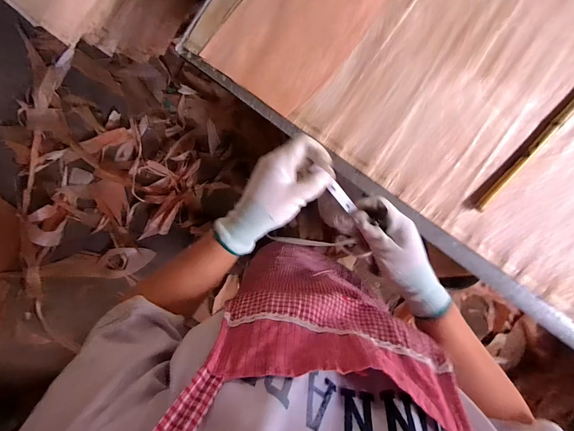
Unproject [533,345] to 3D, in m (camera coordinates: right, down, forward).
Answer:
(1.088, 0.575, 1.292)

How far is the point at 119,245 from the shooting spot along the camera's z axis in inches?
60.69

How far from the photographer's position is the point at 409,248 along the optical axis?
360 mm

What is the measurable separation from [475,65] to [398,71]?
0.134 metres

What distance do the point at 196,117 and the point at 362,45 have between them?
1.038 m

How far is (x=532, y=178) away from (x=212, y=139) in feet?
3.959

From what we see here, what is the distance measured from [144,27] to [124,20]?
96 millimetres

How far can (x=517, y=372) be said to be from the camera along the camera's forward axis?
131.1cm

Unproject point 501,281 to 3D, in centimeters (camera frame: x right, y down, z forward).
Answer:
(40.0, 12.4, 54.4)

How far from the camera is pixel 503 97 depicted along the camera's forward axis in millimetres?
523

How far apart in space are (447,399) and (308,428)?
144 mm

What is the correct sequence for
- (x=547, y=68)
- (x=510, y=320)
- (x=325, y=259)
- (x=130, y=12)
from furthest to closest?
1. (x=510, y=320)
2. (x=130, y=12)
3. (x=325, y=259)
4. (x=547, y=68)

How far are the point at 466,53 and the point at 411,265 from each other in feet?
1.382

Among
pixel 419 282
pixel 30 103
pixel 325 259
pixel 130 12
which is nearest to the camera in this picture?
pixel 419 282

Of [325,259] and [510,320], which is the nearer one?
[325,259]

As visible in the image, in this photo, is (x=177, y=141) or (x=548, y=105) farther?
(x=177, y=141)

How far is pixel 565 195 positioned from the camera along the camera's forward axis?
0.529m

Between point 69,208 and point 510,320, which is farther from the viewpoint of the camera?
point 69,208

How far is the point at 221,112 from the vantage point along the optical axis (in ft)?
4.436

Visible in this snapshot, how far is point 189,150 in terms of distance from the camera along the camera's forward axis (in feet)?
4.564

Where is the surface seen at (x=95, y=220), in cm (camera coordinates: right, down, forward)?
(-108.1, 2.6, 165.0)

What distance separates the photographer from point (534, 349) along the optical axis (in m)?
1.290

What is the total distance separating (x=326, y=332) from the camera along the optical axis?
0.300 meters
